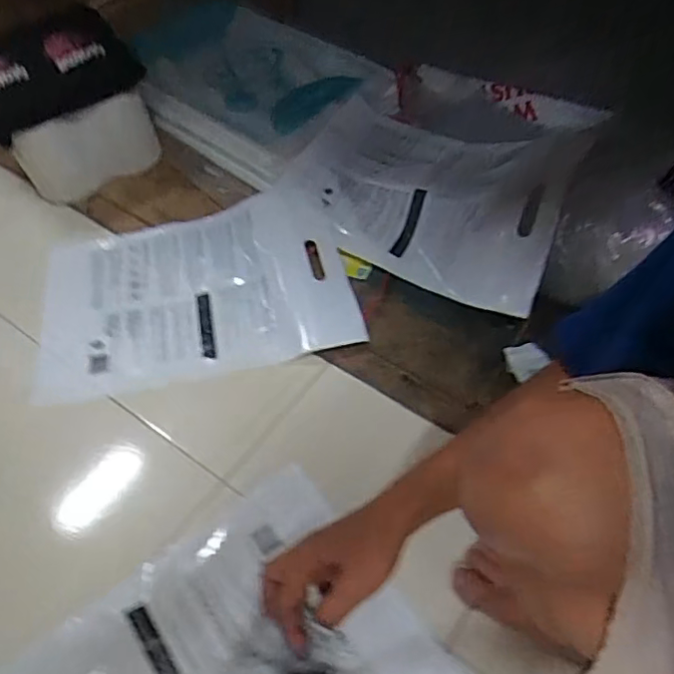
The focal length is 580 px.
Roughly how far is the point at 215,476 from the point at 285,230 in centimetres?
39.1

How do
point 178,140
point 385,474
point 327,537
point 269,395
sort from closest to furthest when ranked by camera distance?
point 327,537, point 385,474, point 269,395, point 178,140

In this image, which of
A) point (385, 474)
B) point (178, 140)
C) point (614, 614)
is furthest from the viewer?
point (178, 140)

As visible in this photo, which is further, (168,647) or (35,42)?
(35,42)

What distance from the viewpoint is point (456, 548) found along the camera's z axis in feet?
2.090

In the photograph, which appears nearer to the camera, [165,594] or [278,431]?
[165,594]

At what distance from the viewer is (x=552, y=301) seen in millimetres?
786

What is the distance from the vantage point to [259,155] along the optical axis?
96.2cm

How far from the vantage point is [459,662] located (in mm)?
584

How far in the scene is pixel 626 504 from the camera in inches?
10.58

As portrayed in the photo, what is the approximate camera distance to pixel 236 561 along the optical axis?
24.66 inches

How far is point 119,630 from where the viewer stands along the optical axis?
22.87 inches

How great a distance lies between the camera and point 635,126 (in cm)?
77.0

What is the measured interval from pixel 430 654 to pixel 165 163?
2.779 ft

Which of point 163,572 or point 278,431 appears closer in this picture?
point 163,572

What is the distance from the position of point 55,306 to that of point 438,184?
607 mm

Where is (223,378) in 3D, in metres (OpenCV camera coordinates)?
(-0.151, 0.055, 0.773)

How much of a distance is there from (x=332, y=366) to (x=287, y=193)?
31.7 centimetres

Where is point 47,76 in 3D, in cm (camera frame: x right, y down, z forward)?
(-45.2, -40.7, 90.1)

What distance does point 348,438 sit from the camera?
2.345 ft

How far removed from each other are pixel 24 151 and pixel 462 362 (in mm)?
724

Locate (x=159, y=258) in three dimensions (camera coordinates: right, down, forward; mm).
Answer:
(-277, -122, 899)

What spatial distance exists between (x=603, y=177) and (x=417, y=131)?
379mm
